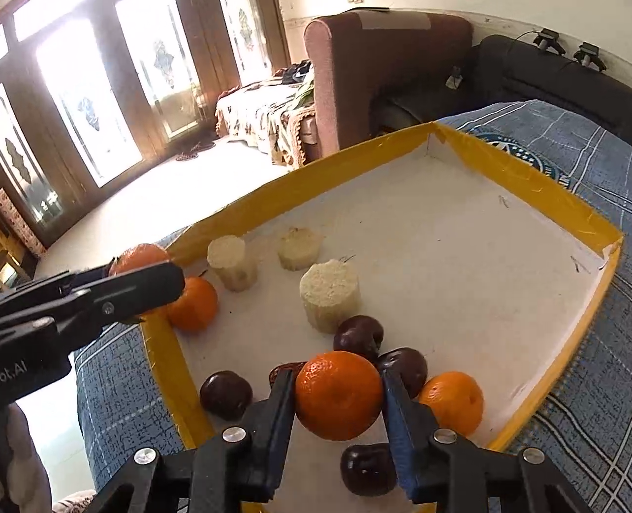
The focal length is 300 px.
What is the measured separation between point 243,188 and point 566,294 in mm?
1800

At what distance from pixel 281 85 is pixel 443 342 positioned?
7.789 feet

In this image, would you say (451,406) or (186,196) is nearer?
(451,406)

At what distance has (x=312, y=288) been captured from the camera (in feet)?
0.542

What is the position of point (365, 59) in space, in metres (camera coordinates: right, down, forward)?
(0.189, -0.836, 1.060)

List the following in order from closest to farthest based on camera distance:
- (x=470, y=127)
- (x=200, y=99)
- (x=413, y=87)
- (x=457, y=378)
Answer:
(x=457, y=378) < (x=470, y=127) < (x=413, y=87) < (x=200, y=99)

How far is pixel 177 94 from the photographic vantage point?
2355 mm

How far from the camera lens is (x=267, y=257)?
0.225 metres

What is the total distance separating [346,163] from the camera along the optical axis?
0.262 meters

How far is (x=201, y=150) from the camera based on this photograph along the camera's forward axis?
2455mm

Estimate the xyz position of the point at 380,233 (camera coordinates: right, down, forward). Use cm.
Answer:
(4.9, -1.8, 22.7)

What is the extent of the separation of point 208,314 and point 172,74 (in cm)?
295.5

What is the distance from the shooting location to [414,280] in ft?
0.635

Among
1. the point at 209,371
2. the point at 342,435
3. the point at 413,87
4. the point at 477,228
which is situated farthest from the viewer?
the point at 413,87

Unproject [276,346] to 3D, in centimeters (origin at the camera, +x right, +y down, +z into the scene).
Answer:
(-2.4, 5.3, 17.5)

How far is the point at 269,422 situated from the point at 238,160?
2.231 metres

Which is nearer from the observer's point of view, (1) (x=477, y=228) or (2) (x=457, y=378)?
(2) (x=457, y=378)

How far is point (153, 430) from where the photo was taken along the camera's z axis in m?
0.142

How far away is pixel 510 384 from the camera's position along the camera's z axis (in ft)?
0.437

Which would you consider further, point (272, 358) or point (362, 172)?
point (362, 172)

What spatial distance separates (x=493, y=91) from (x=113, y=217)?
2.643m

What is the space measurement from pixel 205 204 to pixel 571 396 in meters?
1.888

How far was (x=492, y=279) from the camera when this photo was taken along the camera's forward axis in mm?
184
